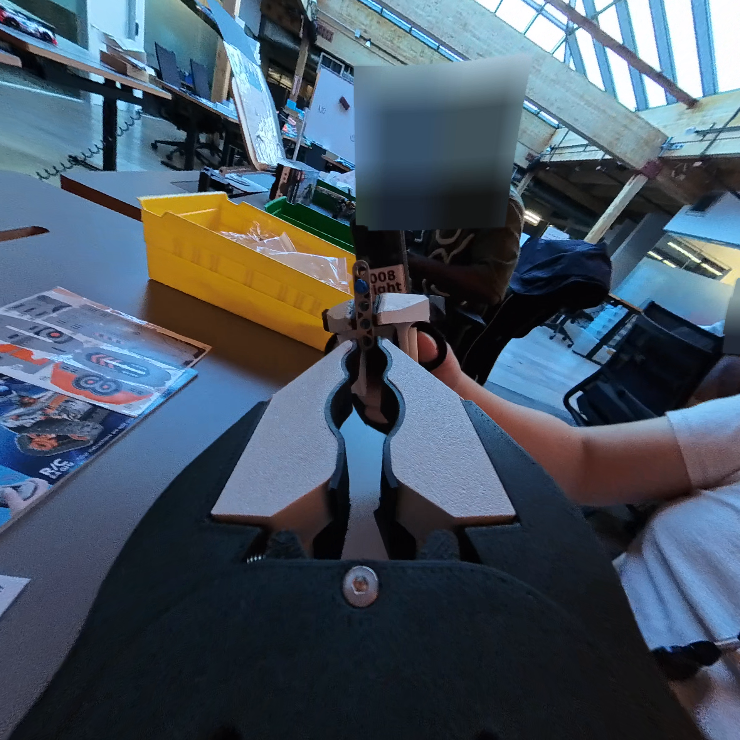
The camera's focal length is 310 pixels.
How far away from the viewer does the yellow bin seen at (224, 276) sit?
40.9 cm.
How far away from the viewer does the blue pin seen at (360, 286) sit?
13.1 cm.
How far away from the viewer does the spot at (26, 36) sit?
150.5 cm.
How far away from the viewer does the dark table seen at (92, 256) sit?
41.0 cm.
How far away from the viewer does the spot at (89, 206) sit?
51.5 cm.
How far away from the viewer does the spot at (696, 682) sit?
24.5 cm.
